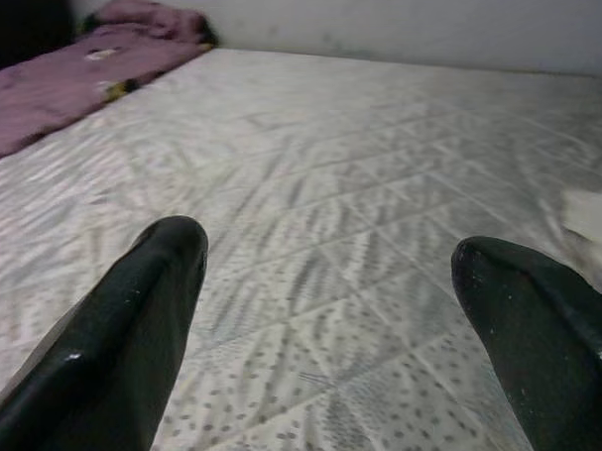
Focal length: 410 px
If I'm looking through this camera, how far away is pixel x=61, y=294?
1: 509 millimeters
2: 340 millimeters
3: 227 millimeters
1
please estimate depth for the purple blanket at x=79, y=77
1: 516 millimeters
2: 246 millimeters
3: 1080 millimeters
3
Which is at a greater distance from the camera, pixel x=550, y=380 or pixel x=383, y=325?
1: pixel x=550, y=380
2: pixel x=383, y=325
2
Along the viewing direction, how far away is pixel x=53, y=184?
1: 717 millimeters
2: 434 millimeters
1
